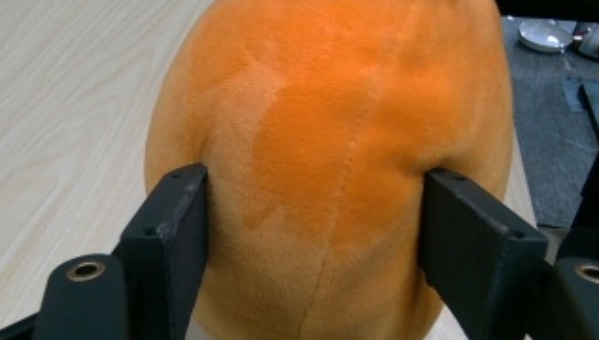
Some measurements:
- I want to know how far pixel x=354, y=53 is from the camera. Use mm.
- It's roughly 83 millimeters from the lens.
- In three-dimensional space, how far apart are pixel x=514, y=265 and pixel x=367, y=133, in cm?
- Approximately 3 centimeters.
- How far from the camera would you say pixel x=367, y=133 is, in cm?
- That's 8 centimeters.
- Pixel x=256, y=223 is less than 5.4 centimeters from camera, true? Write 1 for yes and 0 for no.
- 0
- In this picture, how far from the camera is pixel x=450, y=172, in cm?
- Depth: 9 centimeters.
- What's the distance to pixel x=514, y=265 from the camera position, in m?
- The depth is 0.07 meters.
